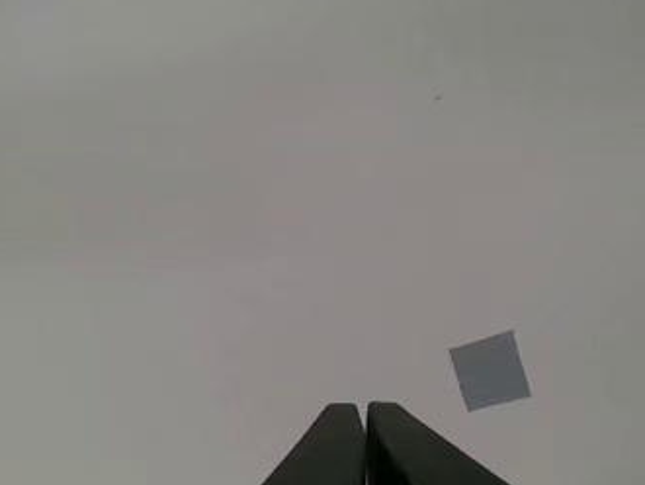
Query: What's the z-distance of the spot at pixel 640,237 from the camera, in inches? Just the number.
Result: 11.6
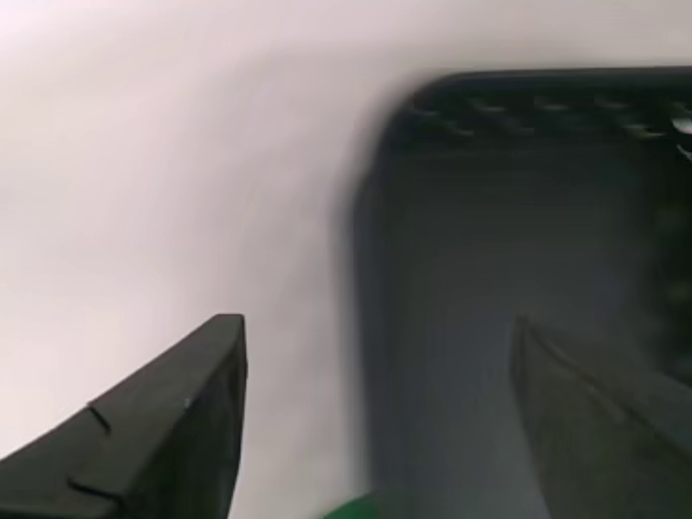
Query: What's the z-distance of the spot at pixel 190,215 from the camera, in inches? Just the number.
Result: 9.4
